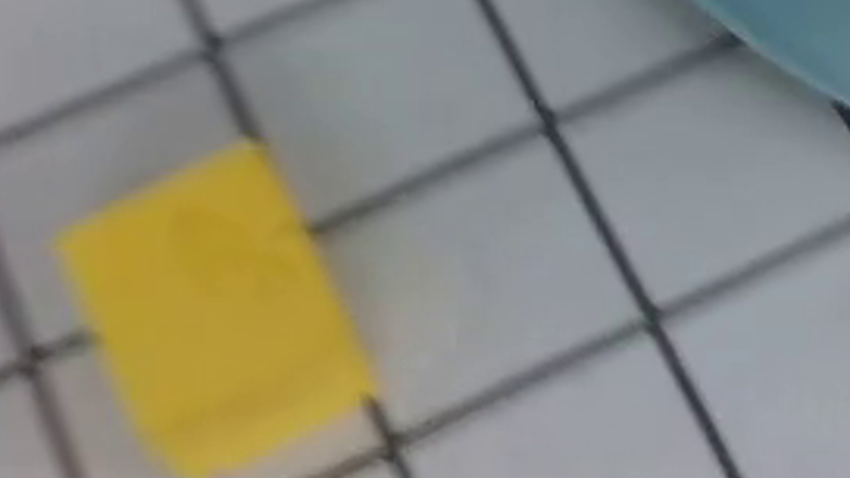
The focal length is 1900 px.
[request] Estimate the physical length of the small yellow cube from the picture.
a. 5 cm
b. 9 cm
[reply] a.
